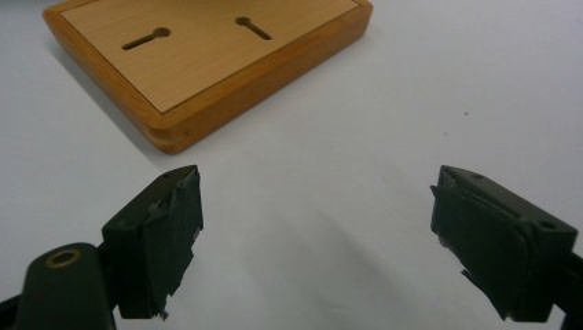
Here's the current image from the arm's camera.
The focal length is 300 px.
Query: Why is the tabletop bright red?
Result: It isn't red; it's whitish.
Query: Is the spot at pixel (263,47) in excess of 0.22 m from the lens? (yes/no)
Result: no
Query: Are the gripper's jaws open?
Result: Yes, they are open.
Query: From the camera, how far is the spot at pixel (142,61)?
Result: Around 0.152 m.
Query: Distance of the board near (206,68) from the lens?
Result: Around 0.154 m.
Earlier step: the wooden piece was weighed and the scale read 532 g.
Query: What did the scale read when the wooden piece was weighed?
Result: The scale read 532 g.
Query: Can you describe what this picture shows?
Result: Two dark gripper jaws with worn pads are held apart above a pale surface, with a wooden piece that has keyhole-shaped slots lying beyond them.
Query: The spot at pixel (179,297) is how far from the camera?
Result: I'd say 0.115 m.
